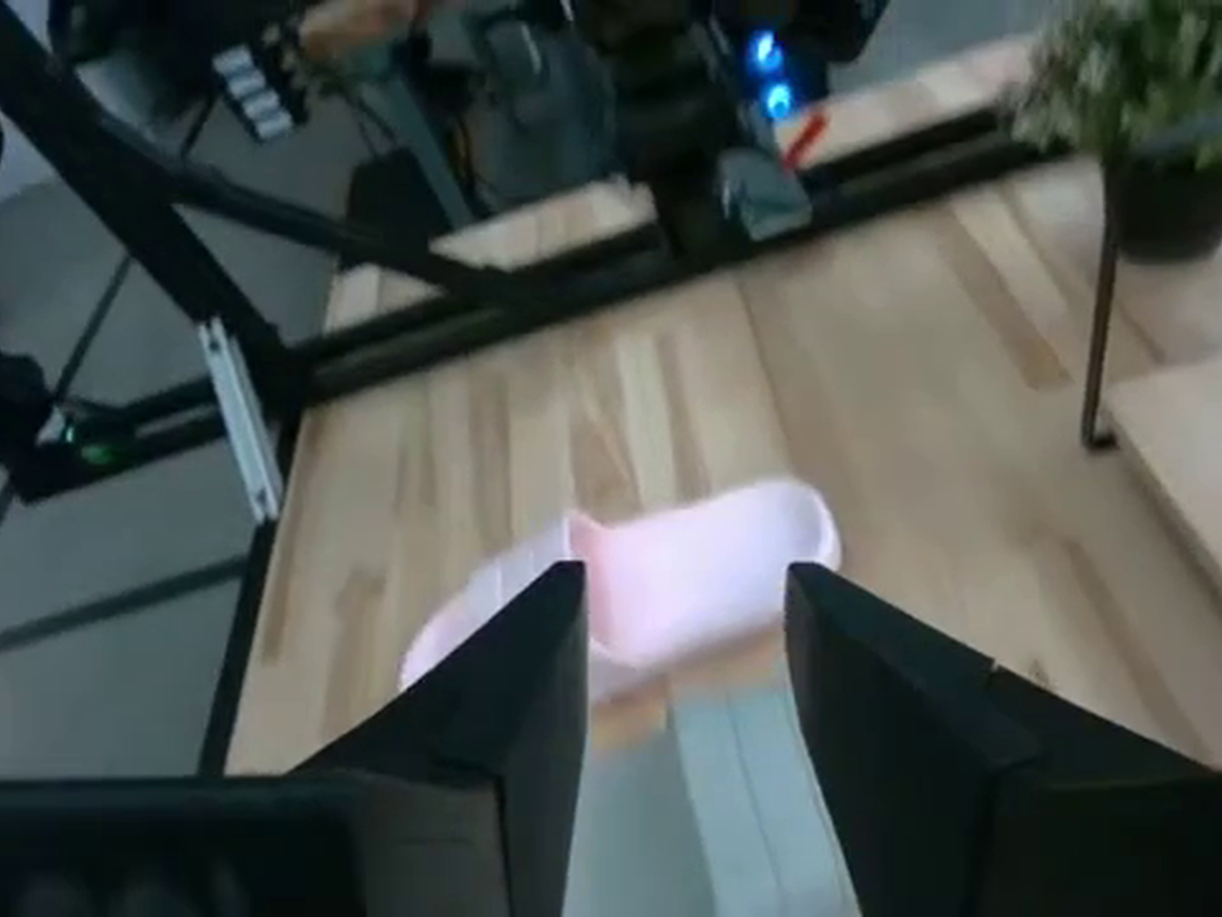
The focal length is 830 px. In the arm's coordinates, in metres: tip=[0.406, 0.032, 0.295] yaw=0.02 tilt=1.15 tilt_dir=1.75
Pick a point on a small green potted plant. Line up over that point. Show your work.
Small green potted plant: pixel (1149, 64)
Spot straight below the gripper: below the picture
Offset right in the picture: about 0.207 m
Offset up in the picture: about 0.350 m
Picture right, in the arm's axes = (cos(yaw), sin(yaw)) = (cos(0.02), sin(0.02)) = (1.000, 0.020)
Picture up, in the arm's axes = (-sin(yaw), cos(yaw)) = (-0.020, 1.000)
Move = offset right * picture right + offset up * picture up = 0.207 * (1.000, 0.020) + 0.350 * (-0.020, 1.000) = (0.200, 0.354) m
New position = tip + move = (0.406, 0.032) + (0.200, 0.354) = (0.606, 0.386) m
Length of the move = sqrt(0.200^2 + 0.354^2) = 0.407 m
Already lined up (within 0.02 m)? 0.407 >= 0.02, so no
